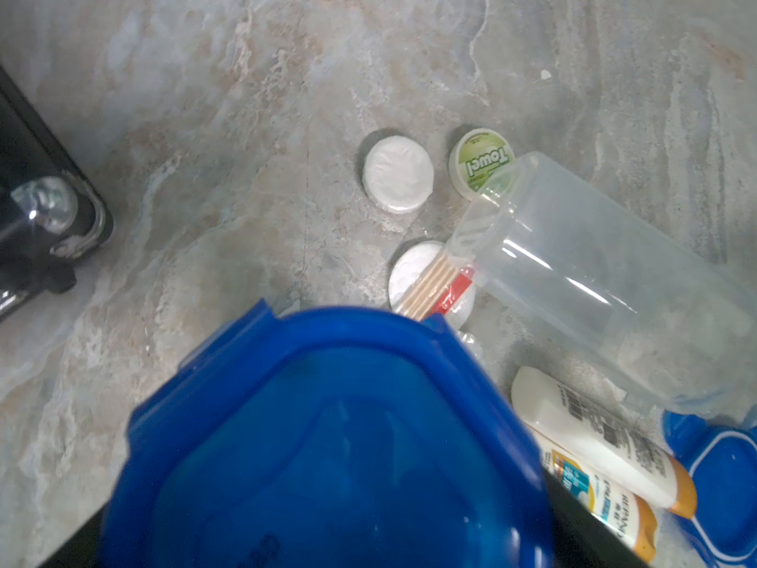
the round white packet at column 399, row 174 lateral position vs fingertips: 4.0cm to the right
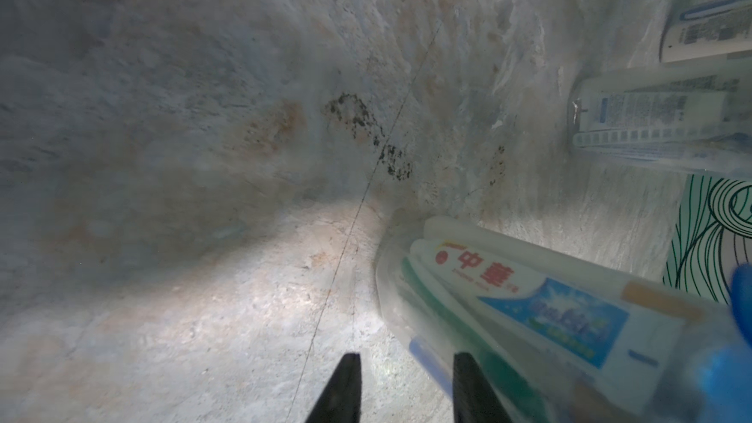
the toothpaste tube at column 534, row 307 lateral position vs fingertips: 4.5cm to the right
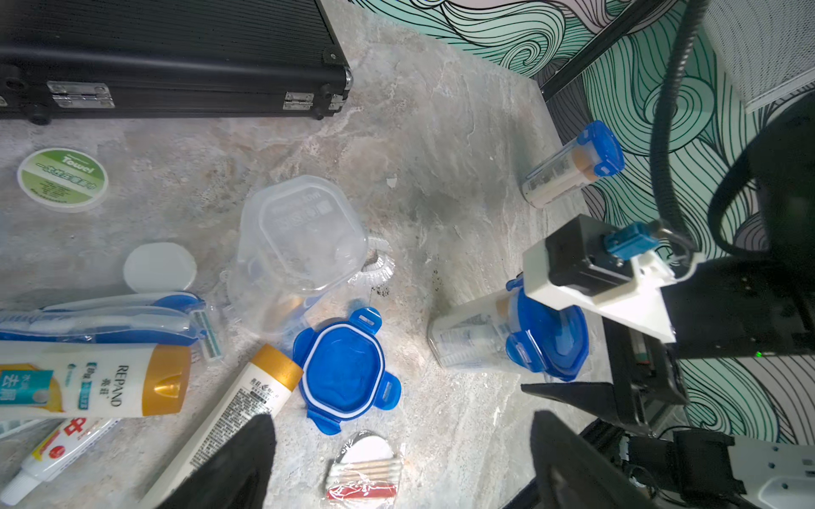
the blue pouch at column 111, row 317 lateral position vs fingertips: 19.5cm to the left
